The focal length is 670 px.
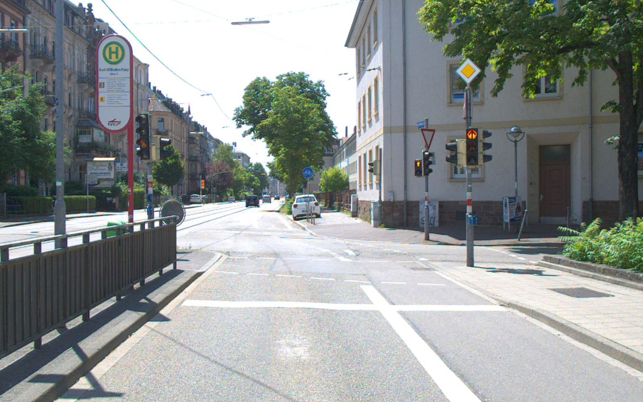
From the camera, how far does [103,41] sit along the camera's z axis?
32.0 feet

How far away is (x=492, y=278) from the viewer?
1309 cm

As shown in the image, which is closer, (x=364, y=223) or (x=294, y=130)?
(x=364, y=223)

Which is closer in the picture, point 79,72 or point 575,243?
point 575,243

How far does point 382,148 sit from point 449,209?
3.83 m

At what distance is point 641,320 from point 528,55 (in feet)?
52.7

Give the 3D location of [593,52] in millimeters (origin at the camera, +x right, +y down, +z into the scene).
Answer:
(7576, -3943, 18964)

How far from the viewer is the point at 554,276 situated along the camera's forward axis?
520 inches

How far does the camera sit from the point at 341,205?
180 feet

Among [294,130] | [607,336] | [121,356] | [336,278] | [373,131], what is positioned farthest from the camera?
[294,130]

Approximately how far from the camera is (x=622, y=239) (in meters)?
11.9

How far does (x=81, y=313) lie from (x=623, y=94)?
19671 mm

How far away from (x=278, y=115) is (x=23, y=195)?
77.9 feet

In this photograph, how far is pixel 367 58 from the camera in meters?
33.7

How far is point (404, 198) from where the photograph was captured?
2877 centimetres

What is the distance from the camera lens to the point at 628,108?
2190 cm

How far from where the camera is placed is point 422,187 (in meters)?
28.6

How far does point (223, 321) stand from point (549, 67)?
1828 centimetres

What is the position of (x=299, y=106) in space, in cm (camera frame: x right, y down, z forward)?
(-194, -779, 5779)

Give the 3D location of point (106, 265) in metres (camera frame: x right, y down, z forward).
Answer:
(-2.64, 0.75, 8.15)

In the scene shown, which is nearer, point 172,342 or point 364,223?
point 172,342

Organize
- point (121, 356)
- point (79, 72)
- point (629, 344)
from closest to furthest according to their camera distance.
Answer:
point (121, 356) < point (629, 344) < point (79, 72)

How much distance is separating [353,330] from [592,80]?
70.2 feet
